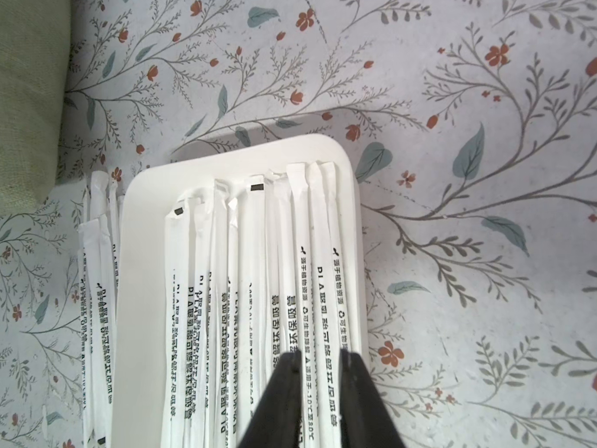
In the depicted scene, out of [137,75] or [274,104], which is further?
[137,75]

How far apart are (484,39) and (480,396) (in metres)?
0.197

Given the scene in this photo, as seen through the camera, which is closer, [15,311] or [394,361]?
[394,361]

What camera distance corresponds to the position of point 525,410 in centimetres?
15.0

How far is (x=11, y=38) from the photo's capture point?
269 millimetres

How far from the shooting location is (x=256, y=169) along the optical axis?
21.6 cm

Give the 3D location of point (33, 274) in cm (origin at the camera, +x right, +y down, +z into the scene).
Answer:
(-30.8, 5.3, 36.6)

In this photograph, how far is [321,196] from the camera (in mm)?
204

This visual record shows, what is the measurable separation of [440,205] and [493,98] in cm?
6.8

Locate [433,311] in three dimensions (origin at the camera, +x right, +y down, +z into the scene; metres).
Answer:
(0.082, 0.048, 0.172)

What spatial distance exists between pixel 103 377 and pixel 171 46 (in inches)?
11.61

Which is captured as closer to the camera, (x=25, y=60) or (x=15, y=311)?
(x=25, y=60)

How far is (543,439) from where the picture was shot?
0.481 ft

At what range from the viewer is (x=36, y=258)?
0.366 metres

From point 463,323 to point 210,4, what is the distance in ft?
1.069

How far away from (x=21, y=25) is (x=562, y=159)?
0.445m

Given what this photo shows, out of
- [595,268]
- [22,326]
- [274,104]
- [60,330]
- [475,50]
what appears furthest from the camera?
[22,326]

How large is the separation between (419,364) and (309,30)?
0.237m

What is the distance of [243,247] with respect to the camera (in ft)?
0.759

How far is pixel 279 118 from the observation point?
0.755 ft

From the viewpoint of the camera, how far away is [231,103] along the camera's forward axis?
253 mm

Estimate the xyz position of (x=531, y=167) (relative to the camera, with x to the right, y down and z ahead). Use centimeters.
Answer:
(13.3, -3.0, 15.4)

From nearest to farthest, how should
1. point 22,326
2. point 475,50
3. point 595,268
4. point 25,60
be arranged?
point 595,268 < point 475,50 < point 25,60 < point 22,326
